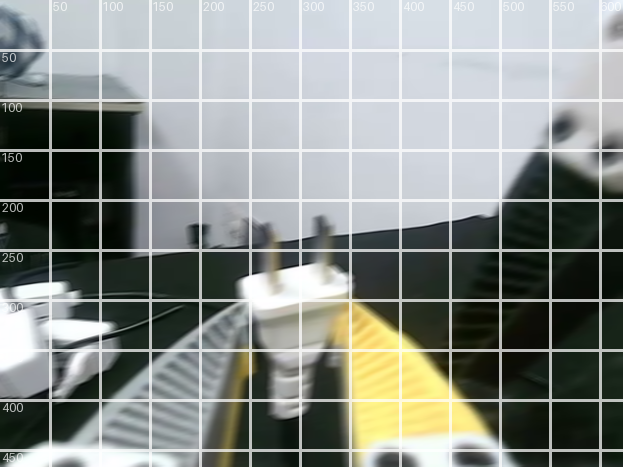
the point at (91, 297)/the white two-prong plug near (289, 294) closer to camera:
white two-prong plug near (289, 294)
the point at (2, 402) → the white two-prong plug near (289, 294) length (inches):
9
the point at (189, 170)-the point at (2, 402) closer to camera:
point at (2, 402)
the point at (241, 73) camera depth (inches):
48
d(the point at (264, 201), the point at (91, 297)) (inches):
36
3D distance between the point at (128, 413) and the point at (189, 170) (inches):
61
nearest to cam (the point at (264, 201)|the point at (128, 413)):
point at (128, 413)
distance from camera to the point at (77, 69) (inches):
54
